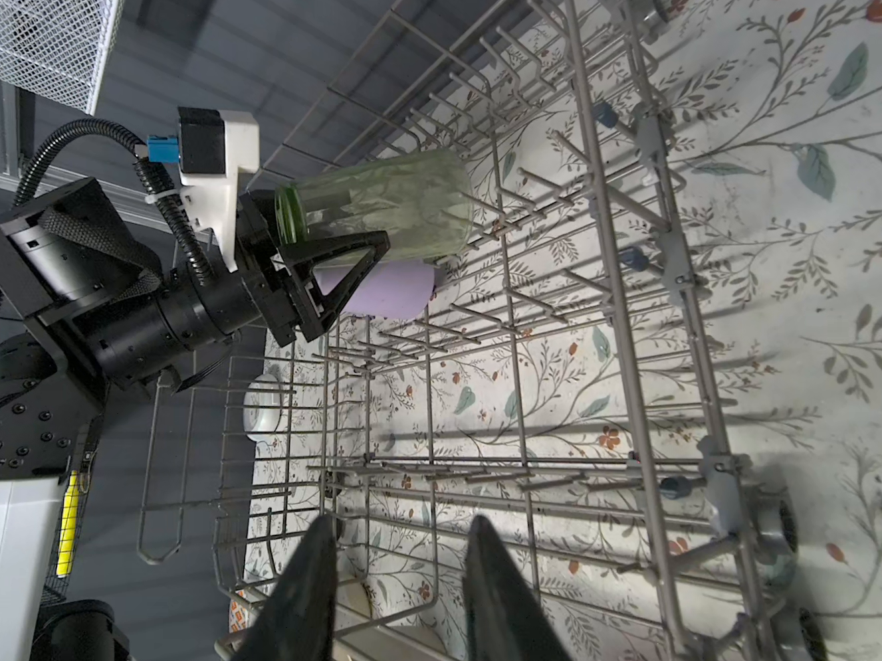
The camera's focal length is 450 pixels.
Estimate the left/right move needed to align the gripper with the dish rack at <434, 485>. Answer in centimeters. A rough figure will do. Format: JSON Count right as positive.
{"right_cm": 4}
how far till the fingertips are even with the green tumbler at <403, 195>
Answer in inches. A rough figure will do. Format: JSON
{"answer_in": 10}
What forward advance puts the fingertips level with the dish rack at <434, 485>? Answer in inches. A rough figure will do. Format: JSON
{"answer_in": 10}
